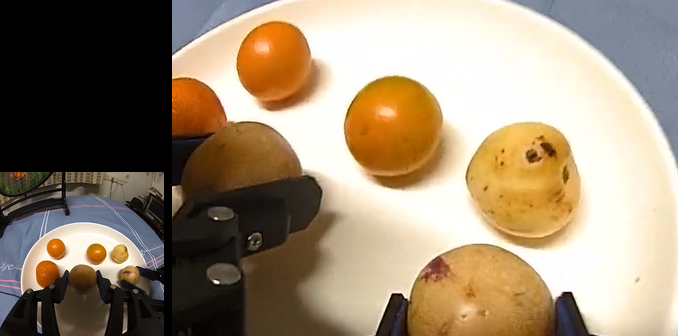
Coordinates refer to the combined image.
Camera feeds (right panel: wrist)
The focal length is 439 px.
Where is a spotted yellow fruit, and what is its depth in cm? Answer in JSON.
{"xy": [523, 180], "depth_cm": 13.3}
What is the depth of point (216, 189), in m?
0.12
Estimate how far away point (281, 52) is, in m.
0.17
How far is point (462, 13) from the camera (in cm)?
20.3
